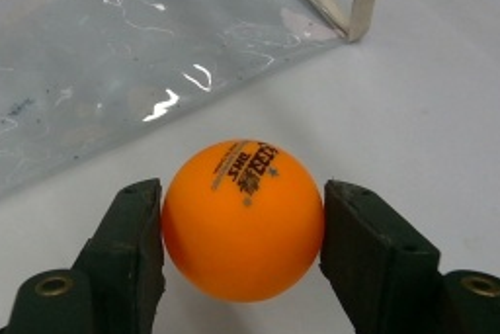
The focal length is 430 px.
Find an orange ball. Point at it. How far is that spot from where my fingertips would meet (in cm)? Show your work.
Where the fingertips would meet: pixel (241, 213), depth ~ 11.2 cm
Orange ball: pixel (241, 219), depth ~ 7.7 cm
Forward = object depth - fingertip depth = 7.7 - 11.2 = -3.5 cm
Right of the fingertips ~ -0.3 cm
Down from the fingertips ~ -0.1 cm
Distance = sqrt(forward**2 + right**2 + down**2) = sqrt((-3.5)**2 + (-0.3)**2 + (-0.1)**2) = 3.5 cm
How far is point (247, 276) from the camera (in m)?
0.082
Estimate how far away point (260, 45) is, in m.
0.202
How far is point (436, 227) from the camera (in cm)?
16.4
